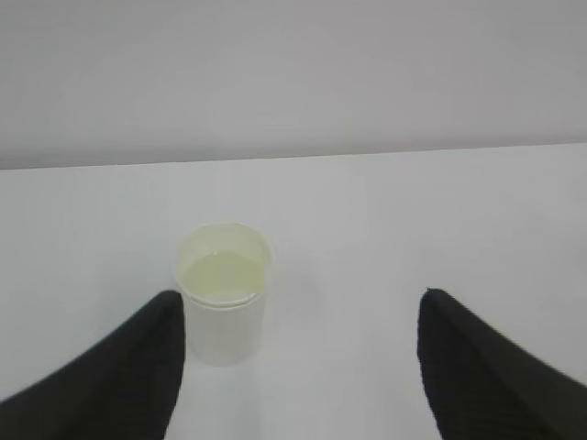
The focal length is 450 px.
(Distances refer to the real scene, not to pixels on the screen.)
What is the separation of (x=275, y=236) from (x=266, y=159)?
13.5 centimetres

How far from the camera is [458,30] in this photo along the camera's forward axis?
1.645 feet

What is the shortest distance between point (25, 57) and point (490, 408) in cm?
49.5

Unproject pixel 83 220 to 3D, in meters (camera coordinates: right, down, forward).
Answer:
(-0.204, 0.015, 0.440)

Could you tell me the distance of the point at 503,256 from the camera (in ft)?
1.467

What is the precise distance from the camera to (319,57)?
1.616 ft

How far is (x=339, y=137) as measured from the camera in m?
0.577

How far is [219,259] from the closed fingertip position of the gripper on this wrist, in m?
0.228

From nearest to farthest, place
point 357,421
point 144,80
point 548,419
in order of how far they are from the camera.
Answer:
point 548,419 < point 357,421 < point 144,80

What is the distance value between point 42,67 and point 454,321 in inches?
18.77

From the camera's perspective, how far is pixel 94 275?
0.389 m

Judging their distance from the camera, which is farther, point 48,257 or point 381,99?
point 381,99

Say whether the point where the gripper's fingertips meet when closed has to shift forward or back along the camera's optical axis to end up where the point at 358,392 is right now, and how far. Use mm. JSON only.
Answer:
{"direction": "forward", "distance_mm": 206}

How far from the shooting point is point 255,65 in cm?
48.6

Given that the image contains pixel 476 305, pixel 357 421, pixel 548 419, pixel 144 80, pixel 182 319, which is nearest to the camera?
pixel 548 419

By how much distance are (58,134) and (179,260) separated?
29.0 centimetres

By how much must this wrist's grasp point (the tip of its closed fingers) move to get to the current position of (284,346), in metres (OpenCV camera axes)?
(-0.009, 0.078, 0.230)

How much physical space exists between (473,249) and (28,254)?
0.415m

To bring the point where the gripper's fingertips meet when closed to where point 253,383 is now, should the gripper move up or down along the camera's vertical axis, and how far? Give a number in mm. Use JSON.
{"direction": "down", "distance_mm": 97}

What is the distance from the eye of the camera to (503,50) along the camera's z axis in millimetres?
530

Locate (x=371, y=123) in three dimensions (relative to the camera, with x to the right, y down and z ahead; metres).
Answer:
(0.099, -0.103, 0.571)

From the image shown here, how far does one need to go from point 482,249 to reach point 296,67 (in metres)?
0.273

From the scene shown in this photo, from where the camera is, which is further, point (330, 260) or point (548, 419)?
point (330, 260)

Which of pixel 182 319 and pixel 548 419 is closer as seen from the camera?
pixel 548 419

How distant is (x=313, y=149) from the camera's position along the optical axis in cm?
58.3

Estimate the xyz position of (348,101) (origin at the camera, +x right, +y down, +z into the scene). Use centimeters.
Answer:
(6.6, -12.4, 54.0)

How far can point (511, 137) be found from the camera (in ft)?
2.068
